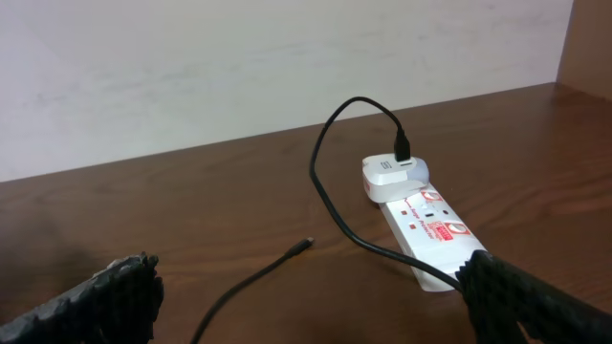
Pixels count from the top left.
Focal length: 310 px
From the image, the width of the white plug located at column 394, row 180 is estimated at 6.9 cm.
